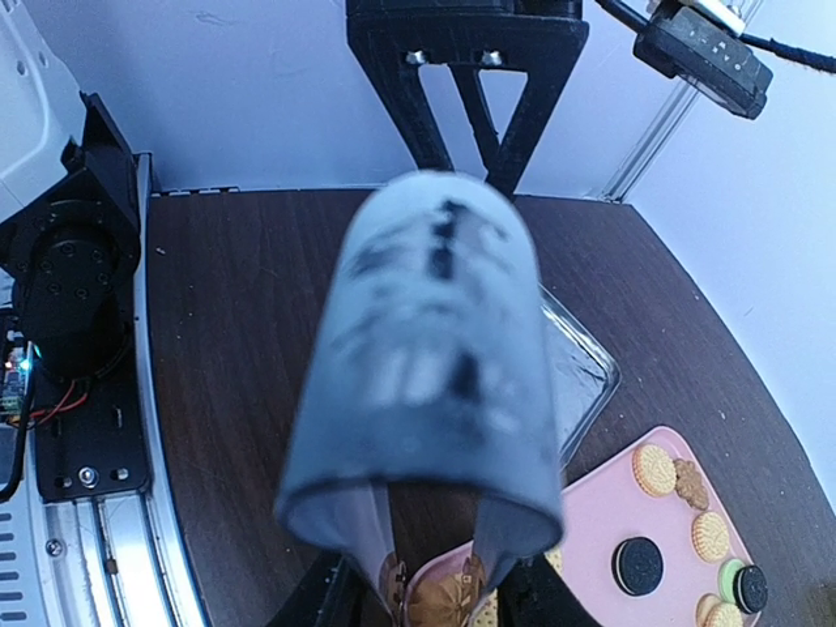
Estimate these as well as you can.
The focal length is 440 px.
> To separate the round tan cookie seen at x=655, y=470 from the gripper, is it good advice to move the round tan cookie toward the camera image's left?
No.
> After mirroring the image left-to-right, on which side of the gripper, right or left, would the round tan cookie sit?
Left.
